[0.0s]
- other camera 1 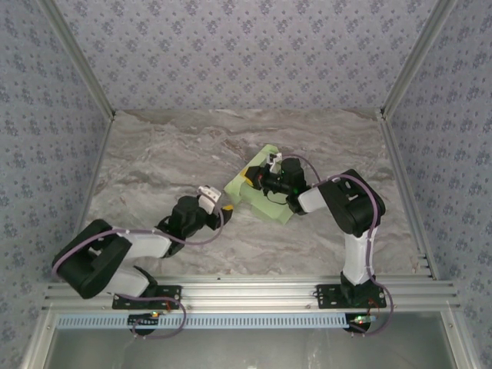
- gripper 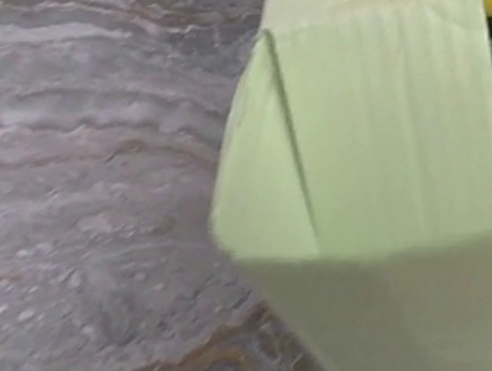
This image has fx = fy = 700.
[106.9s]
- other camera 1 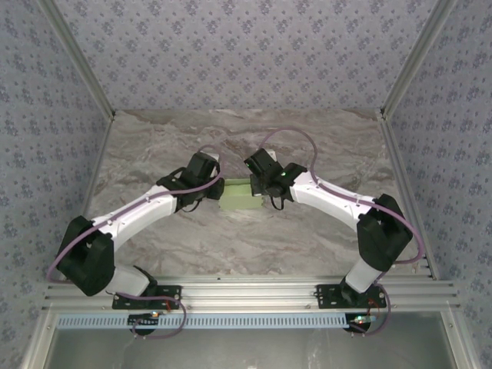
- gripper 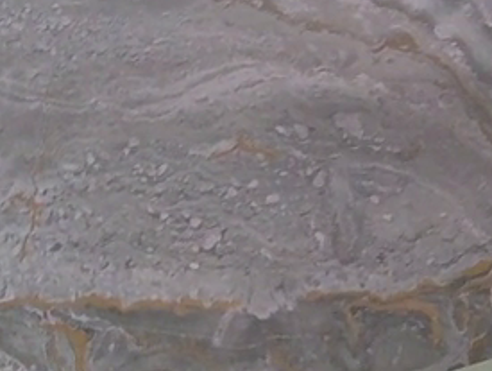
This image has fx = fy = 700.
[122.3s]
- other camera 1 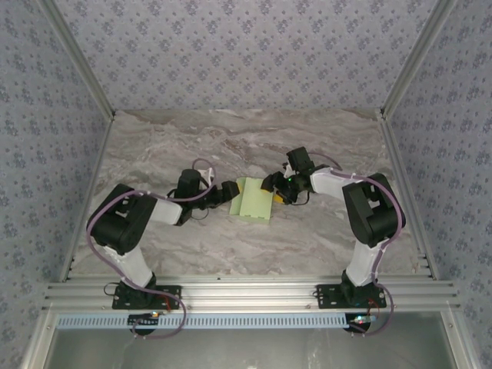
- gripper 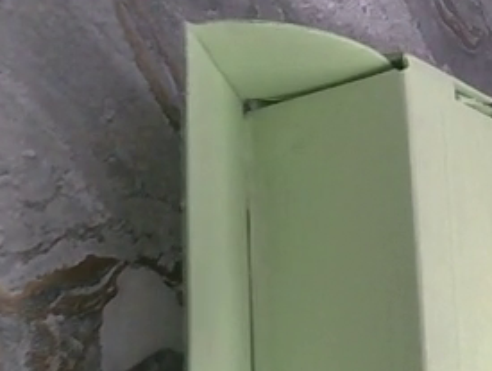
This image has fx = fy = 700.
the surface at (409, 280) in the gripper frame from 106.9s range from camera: 21.1 cm
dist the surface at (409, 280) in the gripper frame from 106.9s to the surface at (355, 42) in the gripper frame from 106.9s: 8.1 cm
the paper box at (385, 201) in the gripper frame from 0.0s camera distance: 11.1 cm
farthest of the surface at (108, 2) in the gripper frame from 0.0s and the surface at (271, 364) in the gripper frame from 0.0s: the surface at (108, 2) in the gripper frame from 0.0s
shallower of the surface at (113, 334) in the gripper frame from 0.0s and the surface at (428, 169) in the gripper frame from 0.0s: the surface at (428, 169) in the gripper frame from 0.0s
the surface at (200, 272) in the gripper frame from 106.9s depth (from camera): 21.6 cm
